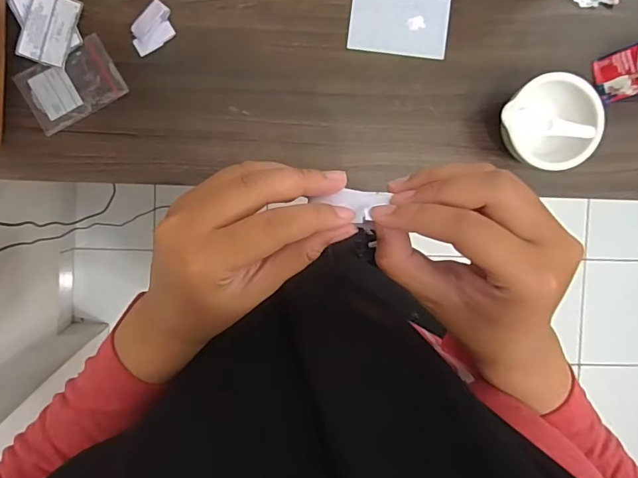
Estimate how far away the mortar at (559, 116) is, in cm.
49.5
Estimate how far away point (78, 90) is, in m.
0.491
